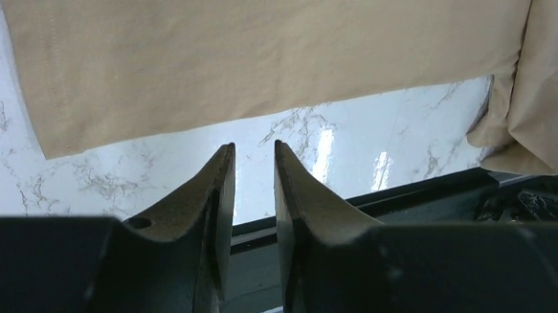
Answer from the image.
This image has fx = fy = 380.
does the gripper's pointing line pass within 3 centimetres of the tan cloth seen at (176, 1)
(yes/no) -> No.
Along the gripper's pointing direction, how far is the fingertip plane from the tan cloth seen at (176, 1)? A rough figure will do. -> 11 centimetres from the fingertips.
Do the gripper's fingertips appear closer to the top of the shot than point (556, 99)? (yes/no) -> No.
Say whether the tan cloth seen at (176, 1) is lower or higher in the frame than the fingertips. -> In the frame, the tan cloth seen at (176, 1) appears higher than the fingertips.
